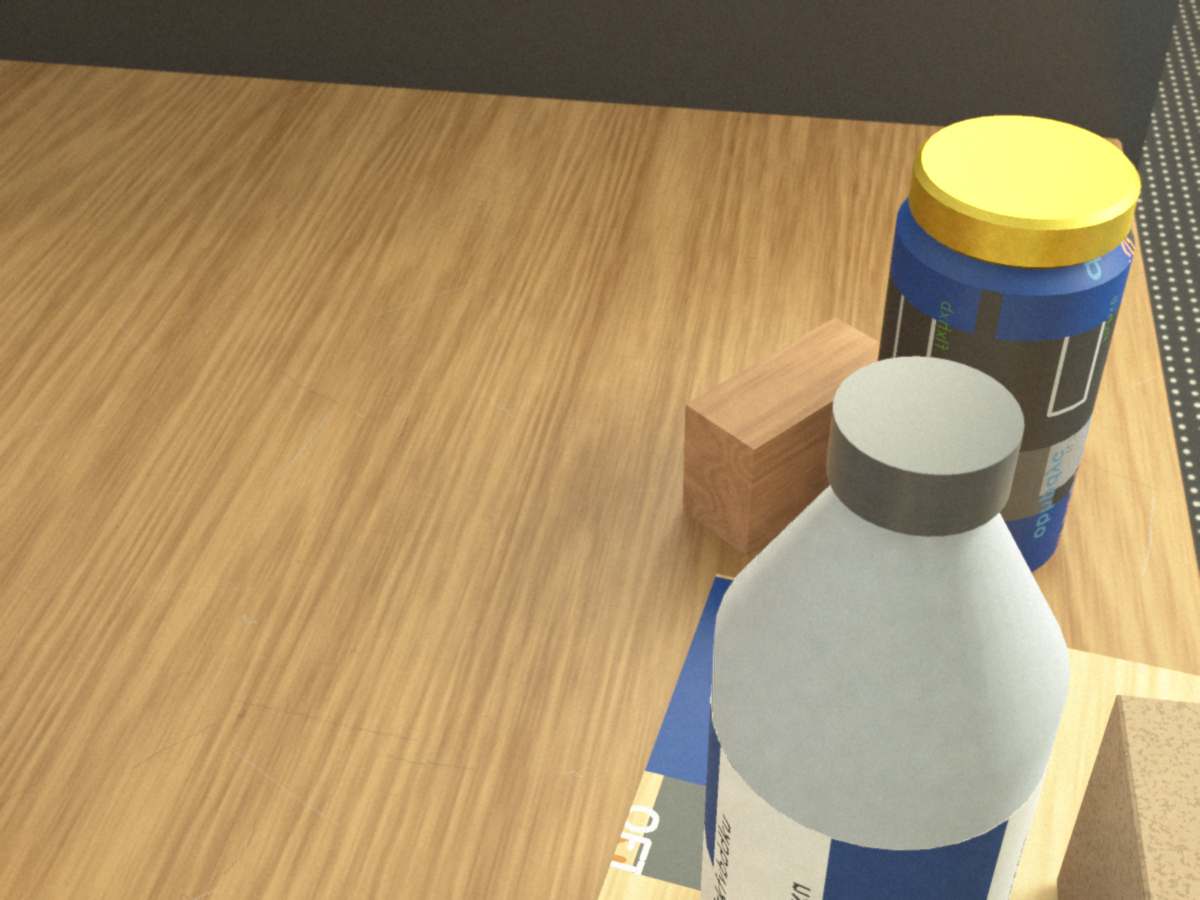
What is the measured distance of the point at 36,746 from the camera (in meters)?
0.411

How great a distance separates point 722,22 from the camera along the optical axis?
2.184ft

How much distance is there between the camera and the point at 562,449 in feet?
1.660

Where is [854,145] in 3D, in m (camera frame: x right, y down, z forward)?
(0.116, -0.139, 0.666)

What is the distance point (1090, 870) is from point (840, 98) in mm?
431

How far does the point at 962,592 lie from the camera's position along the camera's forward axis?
0.238 m

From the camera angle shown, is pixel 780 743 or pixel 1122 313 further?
pixel 1122 313

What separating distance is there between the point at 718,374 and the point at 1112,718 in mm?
239

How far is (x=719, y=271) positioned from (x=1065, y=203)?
228 millimetres

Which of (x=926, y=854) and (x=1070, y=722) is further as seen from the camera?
(x=1070, y=722)

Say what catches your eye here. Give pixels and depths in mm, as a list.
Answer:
- bottle (887, 663): 240 mm
- jar (1018, 286): 377 mm

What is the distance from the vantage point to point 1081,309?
38.2cm

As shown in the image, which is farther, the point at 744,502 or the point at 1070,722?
the point at 744,502

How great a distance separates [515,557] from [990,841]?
229 millimetres

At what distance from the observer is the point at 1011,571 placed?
246 mm

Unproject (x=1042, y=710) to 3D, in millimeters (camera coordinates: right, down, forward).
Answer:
(76, 45, 251)

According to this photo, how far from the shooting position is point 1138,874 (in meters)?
0.293

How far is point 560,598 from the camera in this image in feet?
1.481
